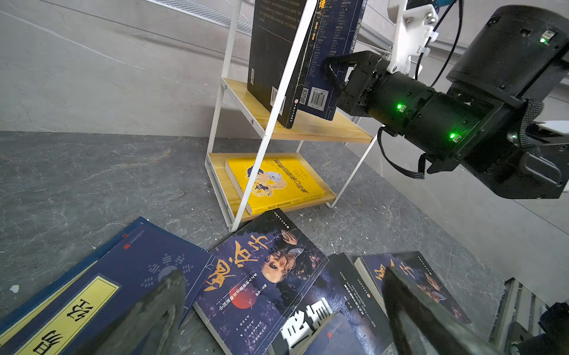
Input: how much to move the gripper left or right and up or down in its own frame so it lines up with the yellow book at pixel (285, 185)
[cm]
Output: right by 0.4 cm, down by 15.3 cm
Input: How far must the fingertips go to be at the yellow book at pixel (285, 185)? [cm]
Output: 37.3 cm
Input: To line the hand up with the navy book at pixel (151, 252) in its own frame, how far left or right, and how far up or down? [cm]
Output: left by 18.9 cm, down by 13.7 cm
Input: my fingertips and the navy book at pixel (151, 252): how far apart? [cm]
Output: 27.2 cm
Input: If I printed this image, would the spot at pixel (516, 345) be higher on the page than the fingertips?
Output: no
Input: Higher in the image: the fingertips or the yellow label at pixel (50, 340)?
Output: the fingertips
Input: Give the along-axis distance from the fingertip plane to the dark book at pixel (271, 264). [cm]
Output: 16.6 cm
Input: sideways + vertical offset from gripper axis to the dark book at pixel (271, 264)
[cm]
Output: left by 2.1 cm, down by 19.1 cm
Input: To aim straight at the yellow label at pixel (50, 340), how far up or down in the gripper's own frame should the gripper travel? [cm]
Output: down by 14.5 cm
